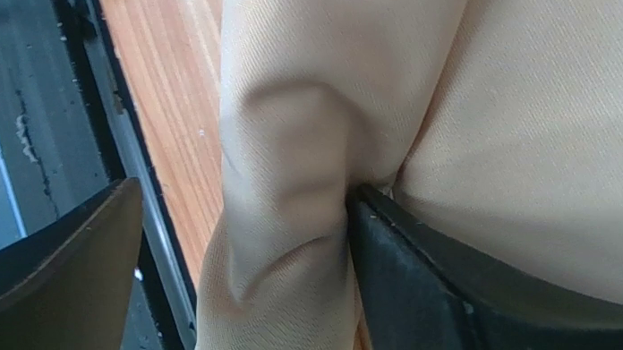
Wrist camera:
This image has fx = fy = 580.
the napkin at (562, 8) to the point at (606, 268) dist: 5.2 centimetres
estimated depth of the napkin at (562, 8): 11.3 centimetres
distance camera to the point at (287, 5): 11.1 centimetres
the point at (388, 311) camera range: 11.3 centimetres
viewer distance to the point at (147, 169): 24.1 centimetres
